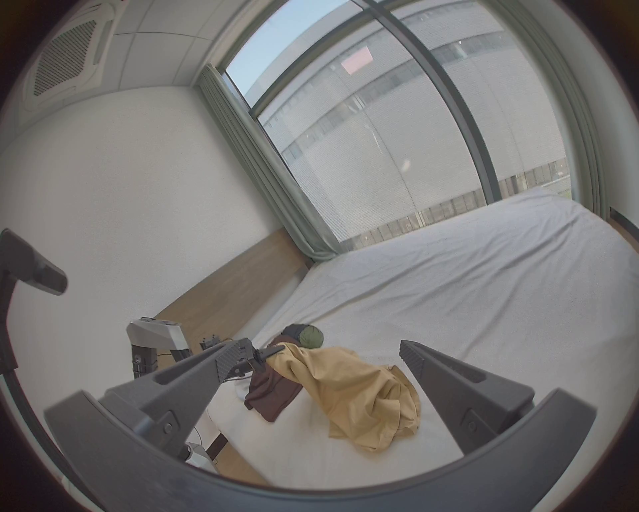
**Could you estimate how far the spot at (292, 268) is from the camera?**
The depth is 1.504 metres.

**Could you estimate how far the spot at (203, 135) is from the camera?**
The depth is 1.208 metres.

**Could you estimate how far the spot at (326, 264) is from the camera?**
The depth is 1.524 metres.

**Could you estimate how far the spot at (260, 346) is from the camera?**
The depth is 0.876 metres.

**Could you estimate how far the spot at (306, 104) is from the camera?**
The depth is 1.157 metres.

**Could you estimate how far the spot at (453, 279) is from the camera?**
The depth is 0.562 metres.

